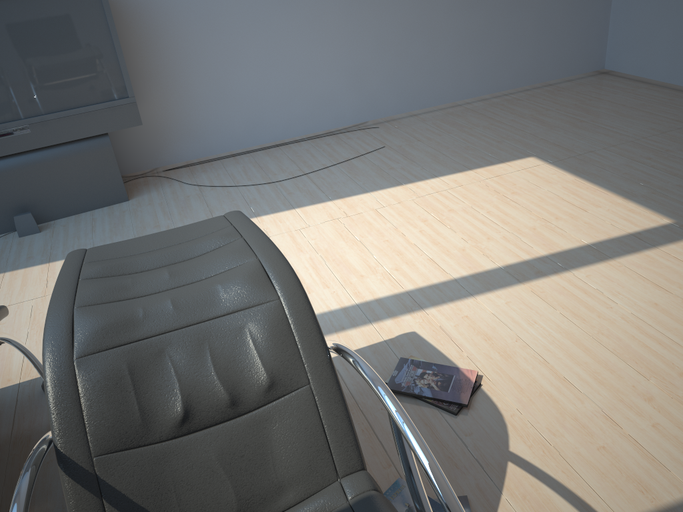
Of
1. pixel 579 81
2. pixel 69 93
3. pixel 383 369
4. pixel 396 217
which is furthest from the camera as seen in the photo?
pixel 579 81

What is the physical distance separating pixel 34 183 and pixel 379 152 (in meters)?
2.44

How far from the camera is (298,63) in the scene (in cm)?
473

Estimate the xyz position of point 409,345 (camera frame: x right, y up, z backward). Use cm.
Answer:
(28, -38, -248)

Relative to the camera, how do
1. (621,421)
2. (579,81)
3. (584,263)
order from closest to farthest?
(621,421)
(584,263)
(579,81)

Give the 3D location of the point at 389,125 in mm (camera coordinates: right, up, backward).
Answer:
(414, 1138, -5136)

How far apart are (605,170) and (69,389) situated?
11.4ft

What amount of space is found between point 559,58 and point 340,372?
177 inches

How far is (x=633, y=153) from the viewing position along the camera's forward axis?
4.02 m

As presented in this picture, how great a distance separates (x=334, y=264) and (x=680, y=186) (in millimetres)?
2129

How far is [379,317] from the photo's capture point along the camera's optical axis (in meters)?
2.68

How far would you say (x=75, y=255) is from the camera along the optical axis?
1.99m

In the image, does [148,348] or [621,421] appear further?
[621,421]

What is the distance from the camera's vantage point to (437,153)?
14.5ft

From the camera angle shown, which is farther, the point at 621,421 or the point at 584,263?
the point at 584,263

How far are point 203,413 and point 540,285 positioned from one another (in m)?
1.82

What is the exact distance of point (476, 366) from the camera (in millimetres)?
2327

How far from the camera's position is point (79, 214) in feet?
13.5

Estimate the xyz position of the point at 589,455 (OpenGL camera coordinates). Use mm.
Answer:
(797, -640, -1903)

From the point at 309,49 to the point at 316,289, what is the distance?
8.32 ft

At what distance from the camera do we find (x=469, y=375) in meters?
2.24

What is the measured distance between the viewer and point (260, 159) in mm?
4721

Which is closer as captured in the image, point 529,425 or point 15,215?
point 529,425
